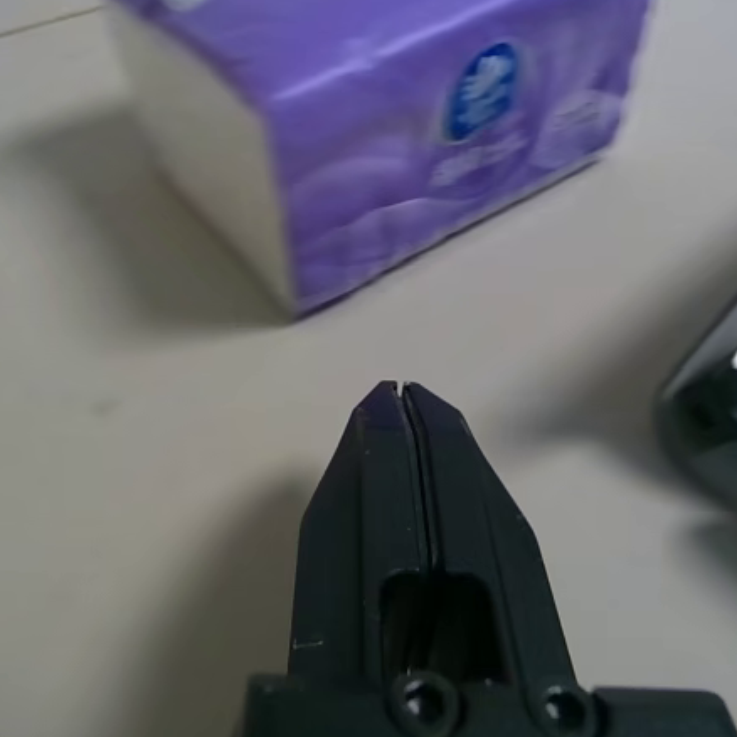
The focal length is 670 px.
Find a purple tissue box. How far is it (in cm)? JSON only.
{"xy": [344, 115], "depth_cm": 13.7}
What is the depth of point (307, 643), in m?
0.072
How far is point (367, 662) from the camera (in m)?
0.068
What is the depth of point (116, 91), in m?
0.257
